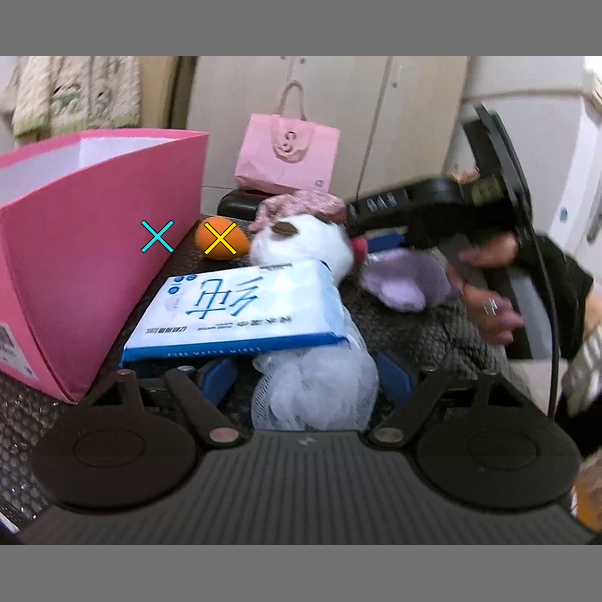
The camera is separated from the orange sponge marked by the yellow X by 240mm.
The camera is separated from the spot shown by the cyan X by 204mm.
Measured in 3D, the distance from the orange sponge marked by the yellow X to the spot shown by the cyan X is 58mm.
